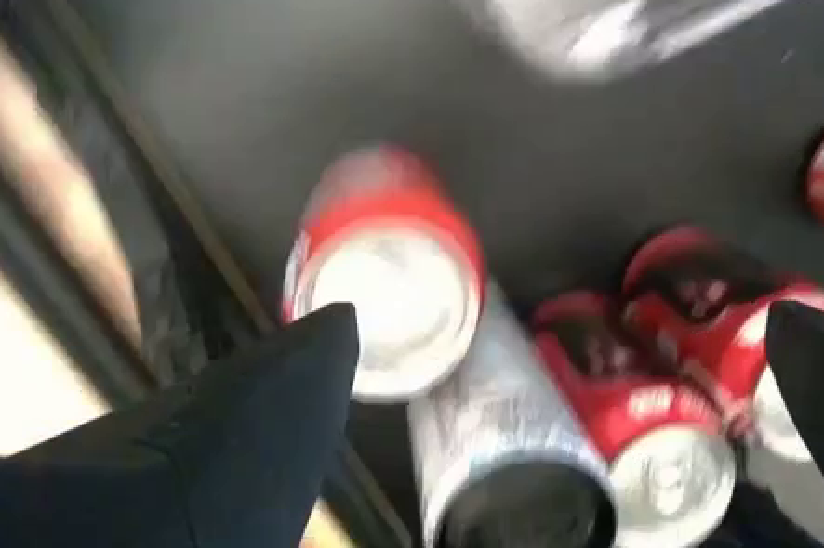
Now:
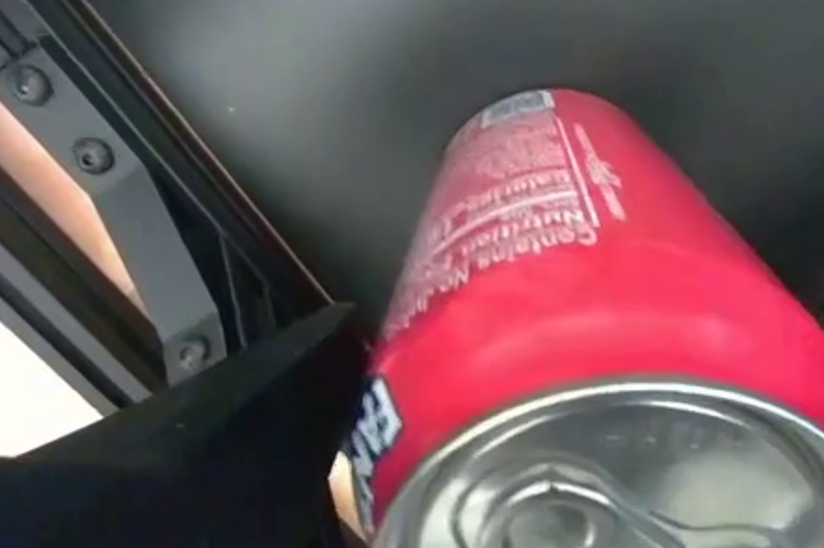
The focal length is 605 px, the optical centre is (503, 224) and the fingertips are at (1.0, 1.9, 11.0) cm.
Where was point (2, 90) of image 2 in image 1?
[61, 116]
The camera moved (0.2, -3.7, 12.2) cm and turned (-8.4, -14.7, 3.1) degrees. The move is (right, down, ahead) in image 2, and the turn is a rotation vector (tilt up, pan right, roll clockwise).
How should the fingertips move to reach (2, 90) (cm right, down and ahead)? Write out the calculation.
Same point in image 1: (61, 116)
Lens distortion: small
Without the rotation = (61, 116) rotated by (8.4, 14.7, -3.1) degrees = (249, 61)
Parallax in x = 249 - 2 = 247 px
Pixels from centre = 249 - 503 = -254 px
Depth = (focal length × move right - pixels from centre × move ahead) / parallax = (605 × 0.2 - (-254) × 12.2) / 247 = (121 - (-3098.8)) / 247 = 3219.8 / 247 = 13.0 cm
Right of the camera = (x - centre x) × depth / focal length = (2 - 503) × 13.0 / 605 = -10.8 cm
Down from the camera = (y - centre y) × depth / focal length = (90 - 224) × 13.0 / 605 = -2.9 cm
Offset = (right, down, depth) - fingertips = (-10.8, -2.9, 13.0) - (1.0, 1.9, 11.0) = (-11.8, -4.8, 2.0) cm
If I closed now, would that point be between the fingertips? no
